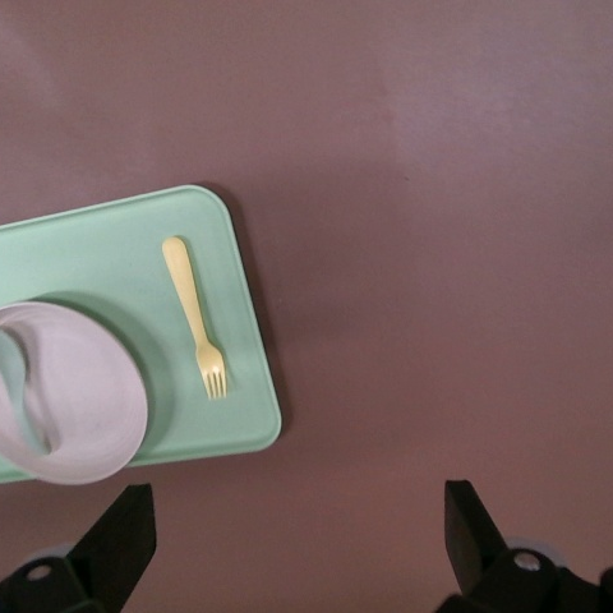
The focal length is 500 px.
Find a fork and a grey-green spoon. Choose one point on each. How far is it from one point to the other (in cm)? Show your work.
Fork: at (178, 258), depth ~ 45.0 cm
Grey-green spoon: at (1, 348), depth ~ 48.1 cm
Offset in the image plane ~ 20.3 cm
Depth offset = 48.1 - 45.0 = 3.1 cm
Total distance = sqrt(offset in the image plane**2 + depth offset**2) = sqrt(20.3**2 + 3.1**2) = 20.5 cm
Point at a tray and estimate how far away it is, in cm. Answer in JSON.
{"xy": [92, 261], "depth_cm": 46.1}
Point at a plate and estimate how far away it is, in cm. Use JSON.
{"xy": [87, 396], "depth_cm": 50.5}
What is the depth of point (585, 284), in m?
0.431
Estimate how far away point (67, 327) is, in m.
0.483
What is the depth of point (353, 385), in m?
0.481
